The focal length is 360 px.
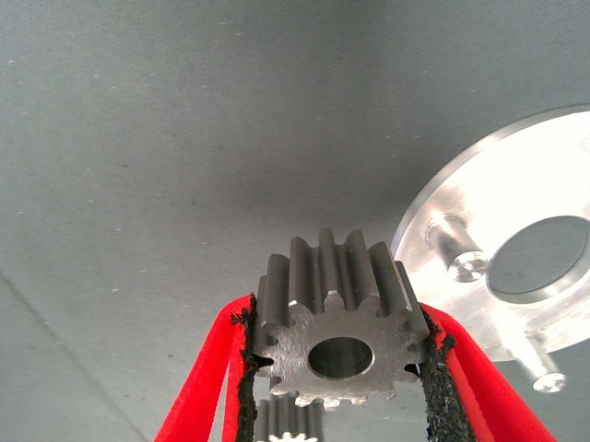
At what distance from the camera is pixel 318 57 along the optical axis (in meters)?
0.115

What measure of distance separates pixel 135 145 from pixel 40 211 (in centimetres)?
5.0

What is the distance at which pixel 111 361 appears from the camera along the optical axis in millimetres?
188

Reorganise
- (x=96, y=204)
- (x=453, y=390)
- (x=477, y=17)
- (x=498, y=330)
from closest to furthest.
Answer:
(x=453, y=390) → (x=477, y=17) → (x=96, y=204) → (x=498, y=330)

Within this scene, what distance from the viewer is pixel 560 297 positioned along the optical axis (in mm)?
172

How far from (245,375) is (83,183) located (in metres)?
0.104

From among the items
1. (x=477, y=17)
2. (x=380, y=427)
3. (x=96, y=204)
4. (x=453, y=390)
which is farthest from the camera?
(x=380, y=427)

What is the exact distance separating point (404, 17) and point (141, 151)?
99 mm

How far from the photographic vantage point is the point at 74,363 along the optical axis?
187 millimetres

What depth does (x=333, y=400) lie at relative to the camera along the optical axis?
89 millimetres

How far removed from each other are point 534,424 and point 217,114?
117 millimetres

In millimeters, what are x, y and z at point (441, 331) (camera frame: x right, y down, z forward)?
(30, 23, 77)

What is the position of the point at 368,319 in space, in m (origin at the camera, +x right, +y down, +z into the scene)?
(0.014, 0.020, 0.075)

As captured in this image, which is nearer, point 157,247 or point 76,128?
point 76,128

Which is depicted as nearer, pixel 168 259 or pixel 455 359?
pixel 455 359

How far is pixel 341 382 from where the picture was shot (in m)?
0.086

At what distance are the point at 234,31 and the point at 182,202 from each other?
0.064 metres

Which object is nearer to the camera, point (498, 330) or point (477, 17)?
point (477, 17)

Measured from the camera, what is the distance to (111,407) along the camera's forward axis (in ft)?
0.687

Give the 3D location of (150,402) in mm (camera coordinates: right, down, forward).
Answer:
(-88, 105, 209)

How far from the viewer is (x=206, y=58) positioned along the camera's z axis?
4.45 inches

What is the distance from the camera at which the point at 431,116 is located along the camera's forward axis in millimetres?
127

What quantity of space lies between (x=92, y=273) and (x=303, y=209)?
9.7 centimetres
